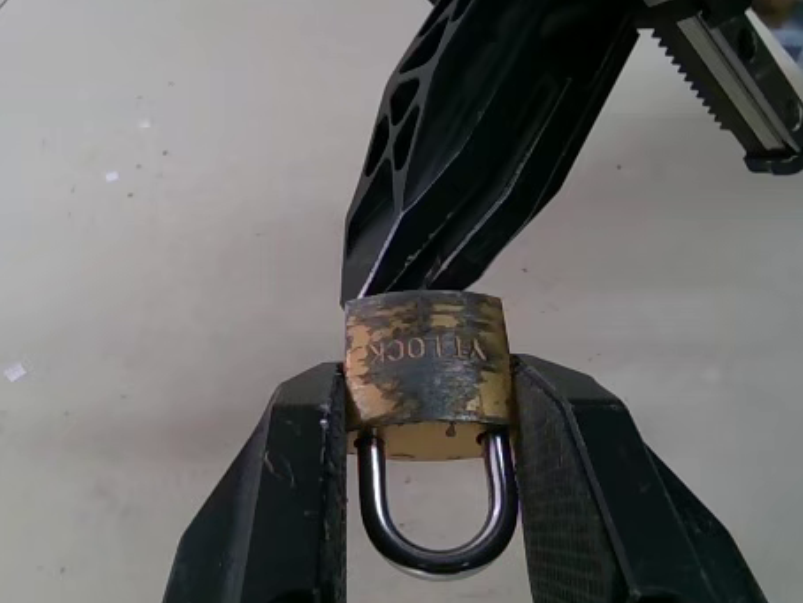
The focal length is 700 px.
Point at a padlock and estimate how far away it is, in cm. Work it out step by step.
Pixel: (425, 351)
Opposite edges: (423, 292), (439, 577)
Span in the image = √((439 - 423)² + (577 - 292)²) = 285 px
Real span ≈ 3.7 cm
Distance from the camera = focal length × real span / span in the image = 700 × 3.7 / 285 = 9.1 cm
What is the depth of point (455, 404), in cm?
8.9
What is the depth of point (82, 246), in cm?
22.8
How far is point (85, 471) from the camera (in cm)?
17.0
